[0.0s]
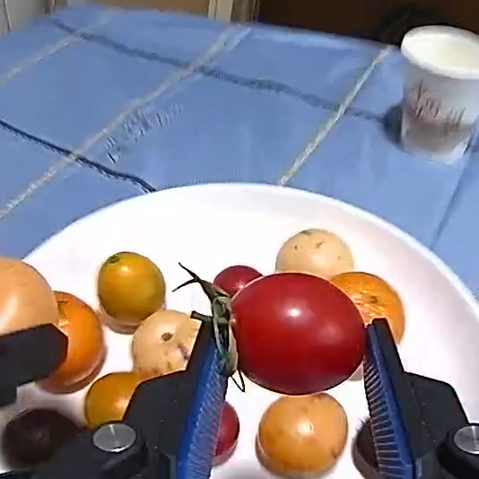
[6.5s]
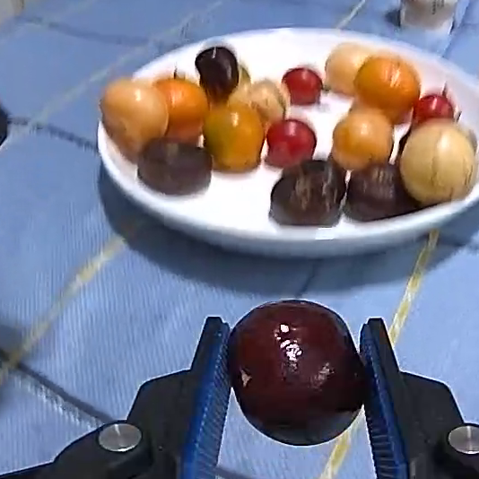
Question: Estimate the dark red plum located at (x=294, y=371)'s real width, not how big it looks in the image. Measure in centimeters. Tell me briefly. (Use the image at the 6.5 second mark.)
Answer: It measures about 2.7 cm.

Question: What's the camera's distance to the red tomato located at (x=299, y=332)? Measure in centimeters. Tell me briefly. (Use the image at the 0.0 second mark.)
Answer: 11.0 cm from the camera.

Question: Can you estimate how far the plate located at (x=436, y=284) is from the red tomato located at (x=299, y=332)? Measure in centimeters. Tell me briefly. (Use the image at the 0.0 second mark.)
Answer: Roughly 18.5 cm.

